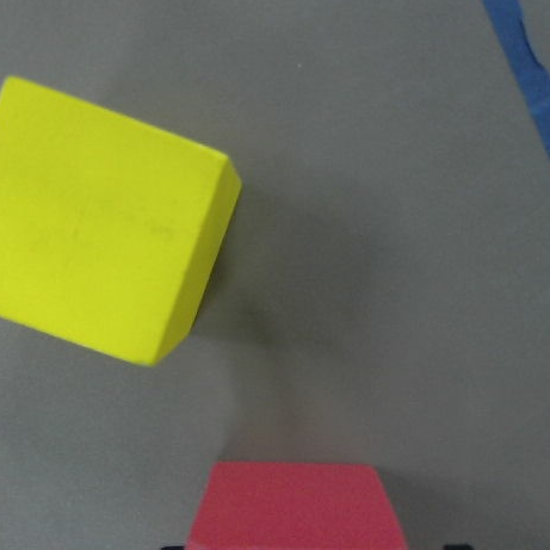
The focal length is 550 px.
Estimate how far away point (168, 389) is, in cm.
17.0
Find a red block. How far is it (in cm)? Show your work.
Pixel: (258, 505)
Endpoints: (201, 506), (390, 506)
Size in the image = 390 - 201 = 189 px
True size: about 4.9 cm
Depth = focal length * true size / size in the image = 550 * 4.9 / 189 = 14.3 cm
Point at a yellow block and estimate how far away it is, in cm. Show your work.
Pixel: (91, 222)
Endpoints: (52, 333), (128, 118)
Size in the image = sqrt((128 - 52)^2 + (333 - 118)^2) = 228 px
True size: about 4.9 cm
Depth = focal length * true size / size in the image = 550 * 4.9 / 228 = 11.8 cm
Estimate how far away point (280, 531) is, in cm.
13.0
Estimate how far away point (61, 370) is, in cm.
17.1
